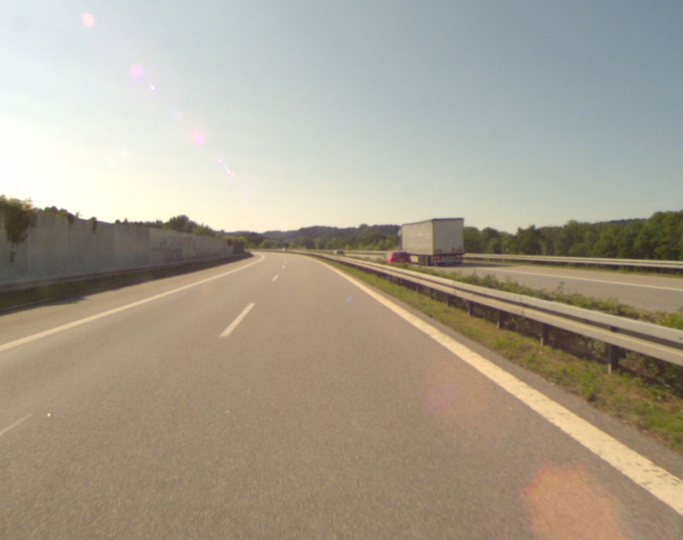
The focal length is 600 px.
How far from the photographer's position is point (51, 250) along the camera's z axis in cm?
2539

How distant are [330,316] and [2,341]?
7.02 m

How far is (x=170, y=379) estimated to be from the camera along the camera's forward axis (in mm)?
7777

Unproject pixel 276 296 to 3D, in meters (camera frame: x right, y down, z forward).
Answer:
(-2.28, 0.88, 20.15)

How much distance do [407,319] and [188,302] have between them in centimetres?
844

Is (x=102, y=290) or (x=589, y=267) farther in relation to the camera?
(x=589, y=267)

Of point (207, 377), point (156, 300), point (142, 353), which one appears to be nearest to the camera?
point (207, 377)

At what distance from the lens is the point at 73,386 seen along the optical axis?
7.48 metres

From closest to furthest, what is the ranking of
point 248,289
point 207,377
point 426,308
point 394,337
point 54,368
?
point 207,377 < point 54,368 < point 394,337 < point 426,308 < point 248,289

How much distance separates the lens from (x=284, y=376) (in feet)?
25.7

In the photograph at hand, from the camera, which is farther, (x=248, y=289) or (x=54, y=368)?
(x=248, y=289)

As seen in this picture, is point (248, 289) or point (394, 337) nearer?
point (394, 337)

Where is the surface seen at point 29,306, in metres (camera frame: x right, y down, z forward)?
(-9.65, 1.10, 17.85)

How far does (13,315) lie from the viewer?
638 inches

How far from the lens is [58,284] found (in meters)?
21.3

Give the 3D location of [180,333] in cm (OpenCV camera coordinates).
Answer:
(-330, 128, 1200)

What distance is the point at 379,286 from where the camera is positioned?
23.1 m

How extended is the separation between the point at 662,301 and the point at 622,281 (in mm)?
8784

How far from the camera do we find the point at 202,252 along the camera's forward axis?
220 ft

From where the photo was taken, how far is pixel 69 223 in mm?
27437

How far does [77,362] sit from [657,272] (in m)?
29.0

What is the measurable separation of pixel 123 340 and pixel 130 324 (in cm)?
243

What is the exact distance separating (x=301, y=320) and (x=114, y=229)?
80.4 feet
